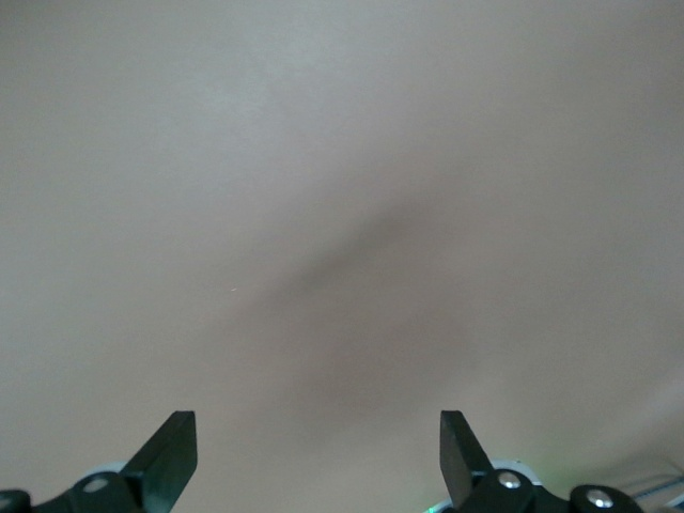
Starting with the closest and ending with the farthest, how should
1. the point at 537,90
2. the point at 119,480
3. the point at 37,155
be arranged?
the point at 119,480 < the point at 37,155 < the point at 537,90

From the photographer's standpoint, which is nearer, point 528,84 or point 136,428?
point 528,84

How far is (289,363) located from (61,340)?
0.916 ft

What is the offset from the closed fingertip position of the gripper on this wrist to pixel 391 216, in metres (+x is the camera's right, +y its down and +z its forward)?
(0.066, -0.116, 0.338)

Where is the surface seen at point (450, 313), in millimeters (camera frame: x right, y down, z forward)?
(139, 69, 548)

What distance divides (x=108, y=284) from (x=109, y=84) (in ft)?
0.734

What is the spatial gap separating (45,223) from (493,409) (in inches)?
24.61

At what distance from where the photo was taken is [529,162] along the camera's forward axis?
1.646ft

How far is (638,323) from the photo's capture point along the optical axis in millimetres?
584

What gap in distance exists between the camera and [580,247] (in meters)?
0.541

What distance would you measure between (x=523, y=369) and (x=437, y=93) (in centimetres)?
39.2

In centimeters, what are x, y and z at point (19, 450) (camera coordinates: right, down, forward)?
(-42.5, 24.7, 53.7)

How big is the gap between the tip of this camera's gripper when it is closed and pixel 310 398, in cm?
41.7

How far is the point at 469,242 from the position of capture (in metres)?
0.522

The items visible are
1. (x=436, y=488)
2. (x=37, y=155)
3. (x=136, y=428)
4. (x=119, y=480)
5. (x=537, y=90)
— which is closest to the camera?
(x=119, y=480)

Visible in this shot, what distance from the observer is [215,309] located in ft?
1.678

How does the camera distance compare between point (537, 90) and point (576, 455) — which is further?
point (576, 455)

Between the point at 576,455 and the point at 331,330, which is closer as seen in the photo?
the point at 331,330

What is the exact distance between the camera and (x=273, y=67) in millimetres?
442

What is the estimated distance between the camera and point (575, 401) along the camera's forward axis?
2.003 ft

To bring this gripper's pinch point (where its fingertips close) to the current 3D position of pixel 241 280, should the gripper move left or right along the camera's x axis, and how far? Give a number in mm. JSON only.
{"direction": "left", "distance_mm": 117}

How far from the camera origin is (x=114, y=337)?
0.508 m

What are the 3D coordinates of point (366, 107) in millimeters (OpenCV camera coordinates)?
(23, -172, 463)

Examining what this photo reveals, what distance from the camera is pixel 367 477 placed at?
609 mm

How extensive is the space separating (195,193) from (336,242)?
172 mm

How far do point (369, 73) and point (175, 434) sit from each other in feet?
1.388

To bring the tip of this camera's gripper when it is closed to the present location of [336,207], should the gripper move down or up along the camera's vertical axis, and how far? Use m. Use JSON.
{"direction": "up", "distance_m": 0.125}
